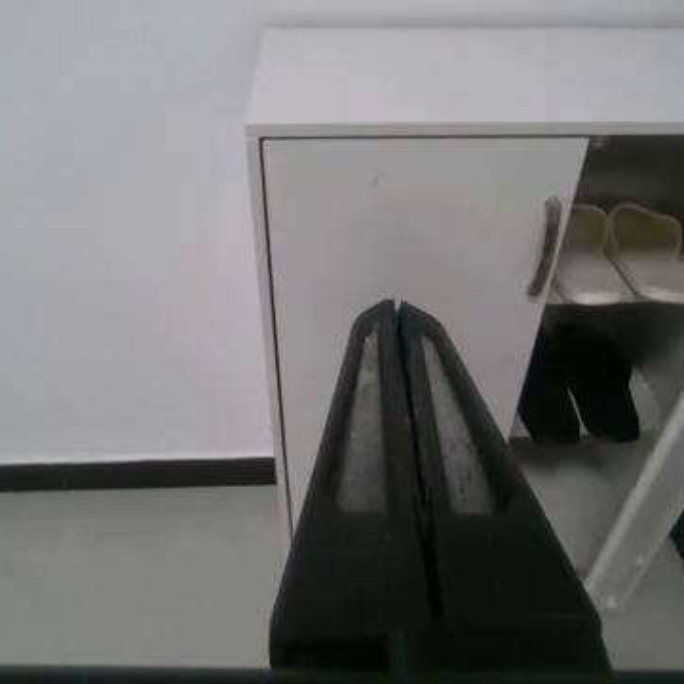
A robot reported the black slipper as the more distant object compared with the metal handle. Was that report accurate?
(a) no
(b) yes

b

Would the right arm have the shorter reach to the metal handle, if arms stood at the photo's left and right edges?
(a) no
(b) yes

b

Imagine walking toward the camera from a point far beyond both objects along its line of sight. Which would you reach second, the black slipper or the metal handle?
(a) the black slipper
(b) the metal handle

b

